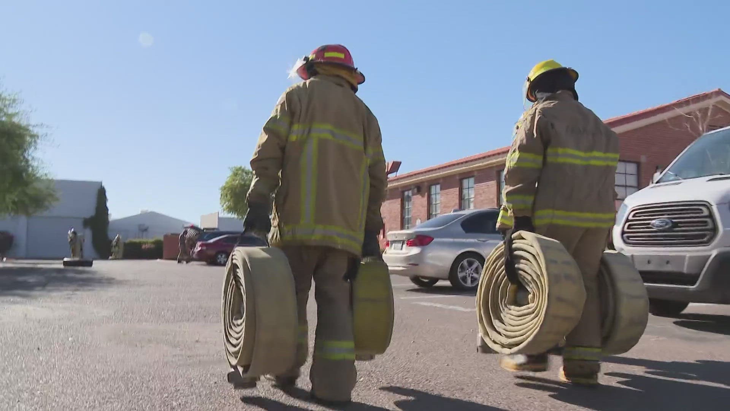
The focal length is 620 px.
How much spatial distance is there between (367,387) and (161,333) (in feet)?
9.11

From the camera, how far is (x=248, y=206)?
10.7 ft

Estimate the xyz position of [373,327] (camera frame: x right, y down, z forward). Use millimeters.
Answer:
(49, 662, 3404)

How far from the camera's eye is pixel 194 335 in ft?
18.5

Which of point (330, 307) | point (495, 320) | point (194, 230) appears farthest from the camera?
point (194, 230)

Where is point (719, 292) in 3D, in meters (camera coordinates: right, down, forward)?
(3.12, 0.76, 5.50)

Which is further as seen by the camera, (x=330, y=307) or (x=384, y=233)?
(x=384, y=233)

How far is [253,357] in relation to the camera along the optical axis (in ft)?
9.60

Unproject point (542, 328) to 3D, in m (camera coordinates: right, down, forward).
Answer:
(0.95, 0.66, 3.34)

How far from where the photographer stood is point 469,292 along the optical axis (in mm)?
10359

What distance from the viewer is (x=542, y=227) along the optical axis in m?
3.80

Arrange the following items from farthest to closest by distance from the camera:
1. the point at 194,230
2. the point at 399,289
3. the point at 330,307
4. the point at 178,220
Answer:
the point at 178,220 > the point at 194,230 > the point at 399,289 > the point at 330,307

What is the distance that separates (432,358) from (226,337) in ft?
6.02

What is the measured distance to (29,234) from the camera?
167ft

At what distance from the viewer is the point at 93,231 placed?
5200 centimetres

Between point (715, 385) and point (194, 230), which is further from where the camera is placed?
point (194, 230)

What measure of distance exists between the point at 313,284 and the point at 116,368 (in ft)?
5.12

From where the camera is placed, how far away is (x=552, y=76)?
4.02 m

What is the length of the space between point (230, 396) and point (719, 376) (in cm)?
314

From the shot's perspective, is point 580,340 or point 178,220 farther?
point 178,220

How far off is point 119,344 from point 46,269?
16.2 m

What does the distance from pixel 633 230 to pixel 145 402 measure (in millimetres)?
4975

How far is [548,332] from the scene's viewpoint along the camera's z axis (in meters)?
3.34
